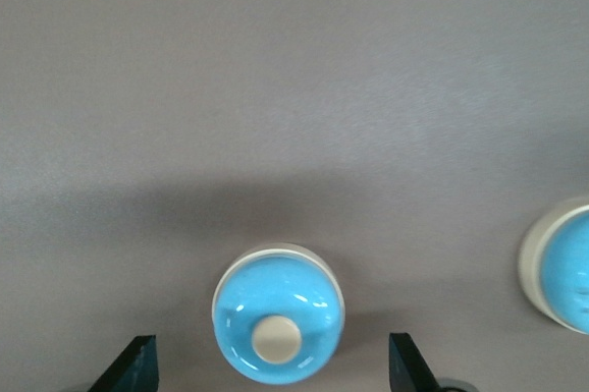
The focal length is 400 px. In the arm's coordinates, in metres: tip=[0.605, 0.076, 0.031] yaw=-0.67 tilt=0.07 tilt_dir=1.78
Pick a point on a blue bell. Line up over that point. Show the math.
Blue bell: pixel (277, 314)
Going straight down, the gripper lands at: (272, 341)
Offset right in the picture ≈ 0.001 m
Offset up in the picture ≈ 0.011 m
Picture right, in the arm's axes = (cos(yaw), sin(yaw)) = (cos(-0.67), sin(-0.67)) = (0.784, -0.621)
Picture up, in the arm's axes = (-sin(yaw), cos(yaw)) = (0.621, 0.784)
Move = offset right · picture right + offset up · picture up = 0.001 · (0.784, -0.621) + 0.011 · (0.621, 0.784) = (0.008, 0.008) m
New position = tip + move = (0.605, 0.076) + (0.008, 0.008) = (0.613, 0.084) m
Length of the move = √(0.008² + 0.008²) = 0.011 m
Lined up already (within 0.02 m)? 0.011 < 0.02, so yes
